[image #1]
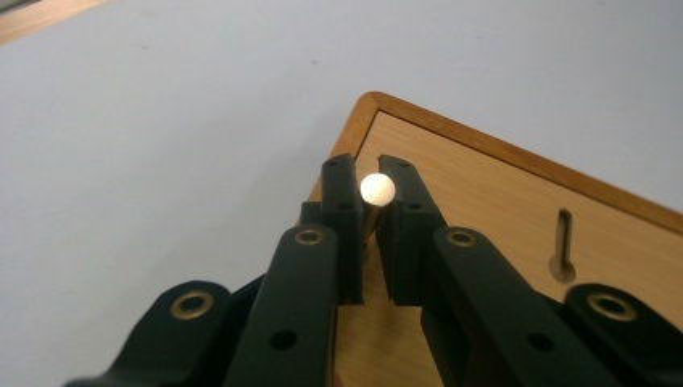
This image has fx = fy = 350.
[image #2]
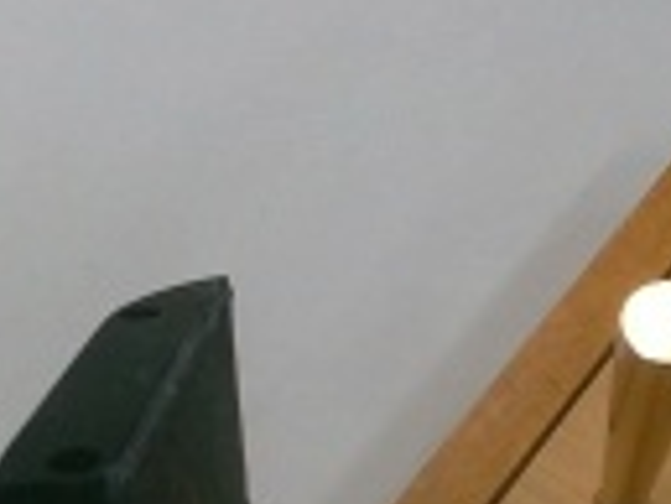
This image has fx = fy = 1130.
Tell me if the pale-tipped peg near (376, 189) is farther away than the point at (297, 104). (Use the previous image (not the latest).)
No
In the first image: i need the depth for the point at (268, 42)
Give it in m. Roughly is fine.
Close to 0.21 m.
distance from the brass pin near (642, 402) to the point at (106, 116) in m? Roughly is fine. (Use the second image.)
It comes to 0.12 m.
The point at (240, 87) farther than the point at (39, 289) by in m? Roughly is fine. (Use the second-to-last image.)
Looks like 0.06 m.
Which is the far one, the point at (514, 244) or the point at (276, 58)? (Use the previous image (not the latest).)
The point at (276, 58) is more distant.
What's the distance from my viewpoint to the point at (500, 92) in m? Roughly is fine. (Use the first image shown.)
Its depth is about 0.21 m.
